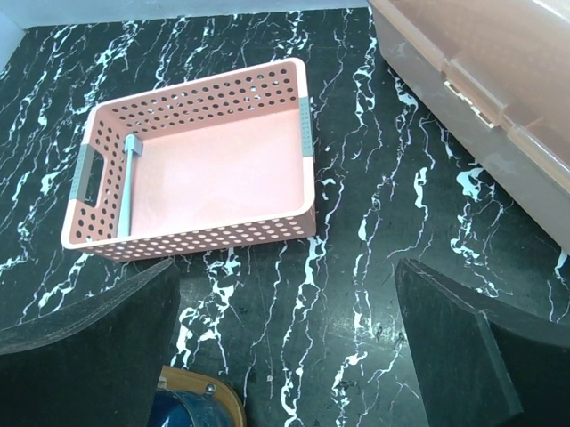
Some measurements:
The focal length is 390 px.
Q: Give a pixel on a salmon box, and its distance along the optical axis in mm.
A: 539,116, 293 mm
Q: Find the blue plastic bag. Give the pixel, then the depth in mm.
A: I don't see a blue plastic bag.
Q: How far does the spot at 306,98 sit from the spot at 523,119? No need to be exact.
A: It's about 215 mm.
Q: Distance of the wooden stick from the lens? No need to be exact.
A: I'd need a view that shows the wooden stick, and this one doesn't.
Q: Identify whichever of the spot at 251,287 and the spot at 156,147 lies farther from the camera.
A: My answer is the spot at 156,147.
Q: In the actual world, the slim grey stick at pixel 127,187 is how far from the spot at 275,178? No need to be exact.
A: Just about 212 mm.
